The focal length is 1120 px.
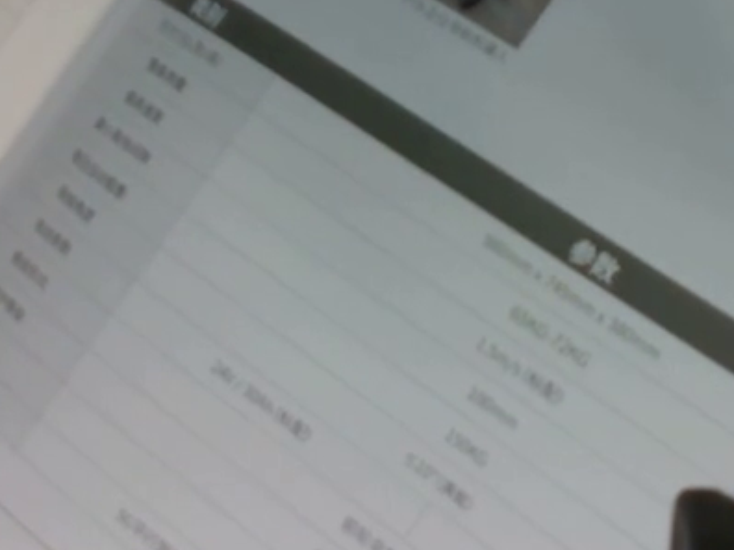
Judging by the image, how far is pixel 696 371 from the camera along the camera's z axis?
182mm

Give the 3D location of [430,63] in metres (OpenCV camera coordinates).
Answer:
(0.012, -0.039, 0.208)

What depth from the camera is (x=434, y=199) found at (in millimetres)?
203

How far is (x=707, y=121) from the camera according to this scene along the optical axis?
0.188 m

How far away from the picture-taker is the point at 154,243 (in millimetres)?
223

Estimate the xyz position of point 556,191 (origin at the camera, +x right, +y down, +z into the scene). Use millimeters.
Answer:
(33, -15, 195)

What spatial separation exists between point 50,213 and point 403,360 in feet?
0.273

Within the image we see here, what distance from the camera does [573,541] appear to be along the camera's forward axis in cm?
18.4

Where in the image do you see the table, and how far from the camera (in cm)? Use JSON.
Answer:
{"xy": [423, 415], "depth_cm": 19.6}

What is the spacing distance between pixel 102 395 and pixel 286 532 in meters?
0.047

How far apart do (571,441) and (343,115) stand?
7.5 centimetres

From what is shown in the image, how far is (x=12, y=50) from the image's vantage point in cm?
24.9

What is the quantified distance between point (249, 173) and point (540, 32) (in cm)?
6.1

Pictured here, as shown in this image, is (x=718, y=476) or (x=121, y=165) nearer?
(x=718, y=476)

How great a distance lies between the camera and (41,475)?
0.727ft

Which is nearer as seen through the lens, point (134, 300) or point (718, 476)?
point (718, 476)

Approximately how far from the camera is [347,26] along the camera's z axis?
217 mm
